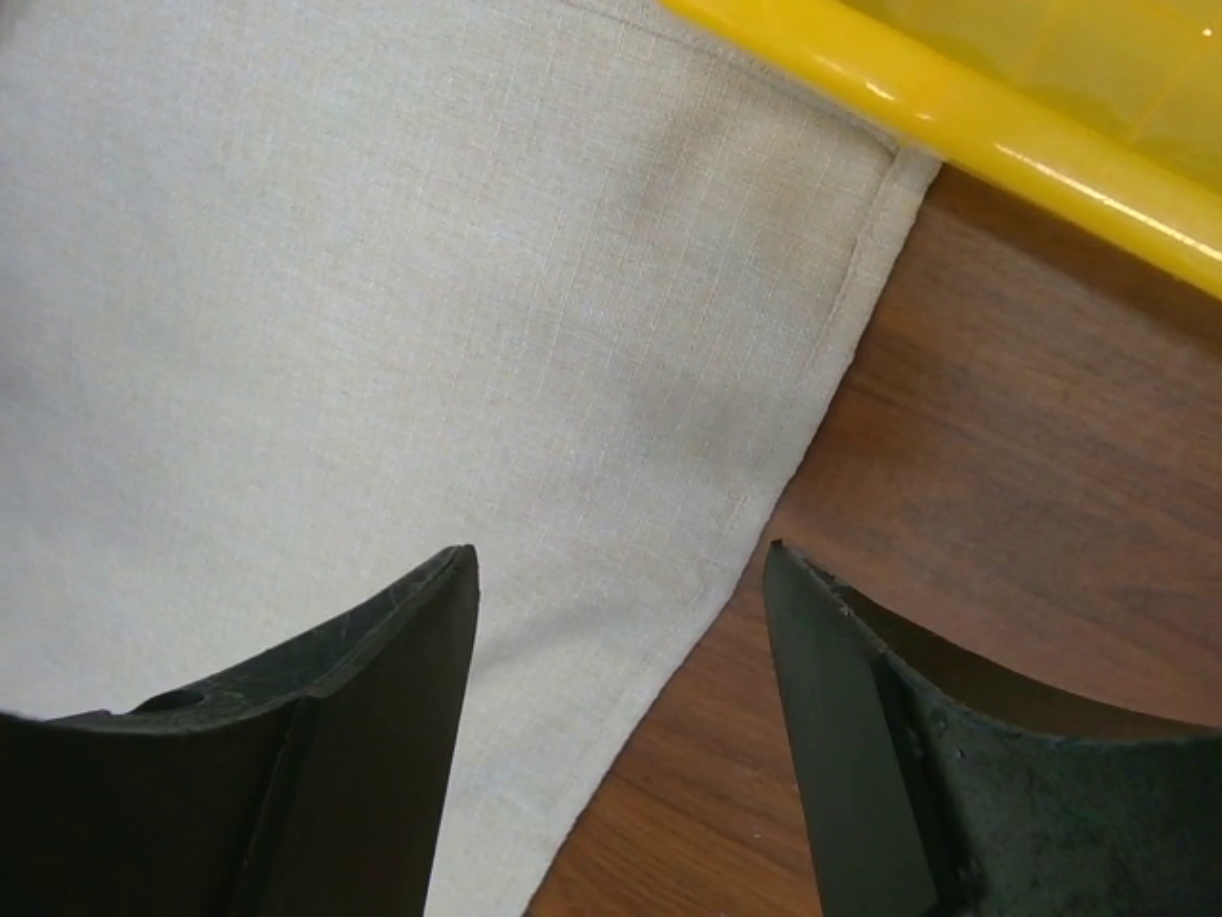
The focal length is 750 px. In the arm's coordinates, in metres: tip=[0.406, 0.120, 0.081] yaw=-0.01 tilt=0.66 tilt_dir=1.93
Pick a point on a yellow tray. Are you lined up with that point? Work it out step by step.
Yellow tray: pixel (1131, 115)
Where the gripper would land if lowered vertically: (688, 472)
Offset right in the image ≈ 0.096 m
Offset up in the image ≈ 0.088 m
Image right, in the arm's axes = (cos(yaw), sin(yaw)) = (cos(-0.01), sin(-0.01)) = (1.000, -0.010)
Image up, in the arm's axes = (-sin(yaw), cos(yaw)) = (0.010, 1.000)
Move = offset right · image right + offset up · image up = 0.096 · (1.000, -0.010) + 0.088 · (0.010, 1.000) = (0.097, 0.087) m
Target = tip + move = (0.406, 0.120) + (0.097, 0.087) = (0.503, 0.207) m
Length of the move = √(0.097² + 0.087²) = 0.130 m
Lined up (within 0.02 m)? 0.130 ≥ 0.02, so no
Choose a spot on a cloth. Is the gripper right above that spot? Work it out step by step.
Cloth: pixel (375, 281)
Where the gripper would land if lowered vertically: (688, 472)
Offset right in the image ≈ -0.096 m
Offset up in the image ≈ 0.053 m
Image right, in the arm's axes = (cos(yaw), sin(yaw)) = (cos(-0.01), sin(-0.01)) = (1.000, -0.010)
Image up, in the arm's axes = (-sin(yaw), cos(yaw)) = (0.010, 1.000)
Move = offset right · image right + offset up · image up = -0.096 · (1.000, -0.010) + 0.053 · (0.010, 1.000) = (-0.095, 0.054) m
Target = tip + move = (0.406, 0.120) + (-0.095, 0.054) = (0.311, 0.174) m
Length of the move = √((-0.095)² + 0.054²) = 0.109 m
Lined up (within 0.02 m)? 0.109 ≥ 0.02, so no
